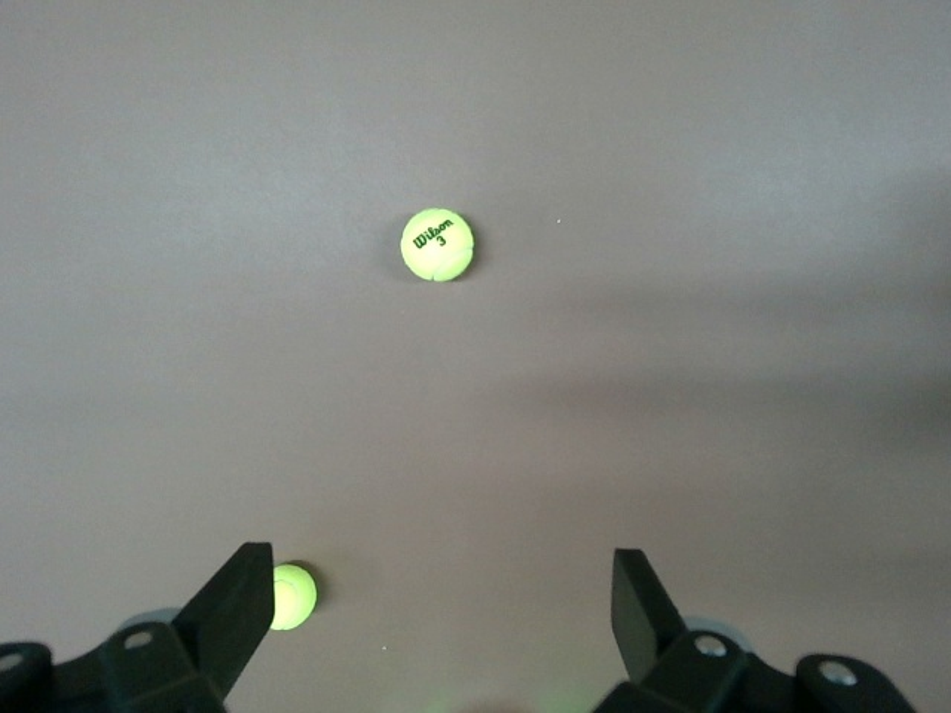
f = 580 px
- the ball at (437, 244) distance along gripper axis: 37 cm.
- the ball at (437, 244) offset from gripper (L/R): Left 3 cm.
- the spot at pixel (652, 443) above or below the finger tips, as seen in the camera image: Above.
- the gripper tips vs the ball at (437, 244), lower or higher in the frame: Lower.
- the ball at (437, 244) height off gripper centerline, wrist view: Up 14 cm.
